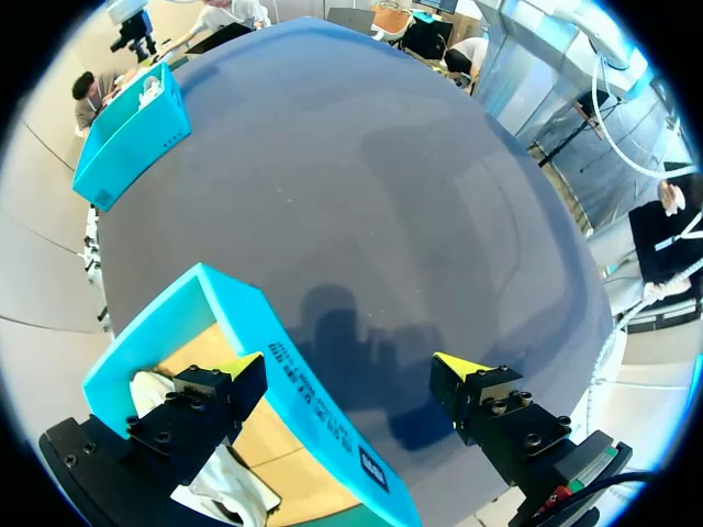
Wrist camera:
1. Would you say the spot at column 330, row 215 lies more than 0.2 m from where the camera is? (Y/N)
Y
2. Would you say the spot at column 513, row 359 lies more than 0.7 m from where the camera is? (Y/N)
N
3. Would you say the spot at column 425, row 404 lies more than 0.1 m from where the camera is? (Y/N)
Y
4. Would you say the spot at column 425, row 210 lies more than 0.5 m from where the camera is? (Y/N)
N
5. Would you say the spot at column 349, row 215 lies more than 0.13 m from where the camera is? (Y/N)
Y
6. Would you say the spot at column 276, row 340 lies more than 0.1 m from where the camera is? (Y/N)
Y
